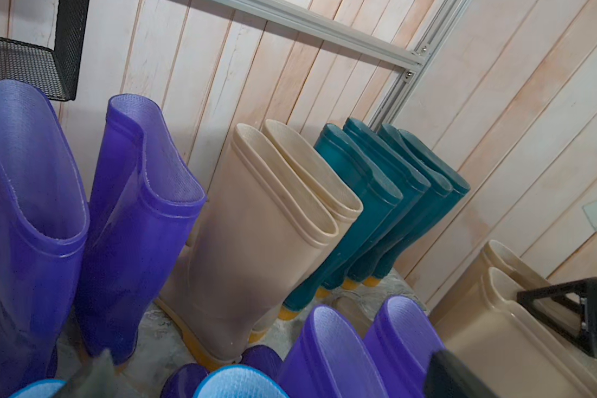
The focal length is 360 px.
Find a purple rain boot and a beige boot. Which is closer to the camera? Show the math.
Purple rain boot: at (147, 192), depth: about 27.5 cm
Beige boot: at (270, 229), depth: about 35.9 cm
Compare the depths: 27.5 < 35.9
Answer: purple rain boot
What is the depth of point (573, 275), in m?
0.653
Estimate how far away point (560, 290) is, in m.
0.378
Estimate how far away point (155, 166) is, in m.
0.298
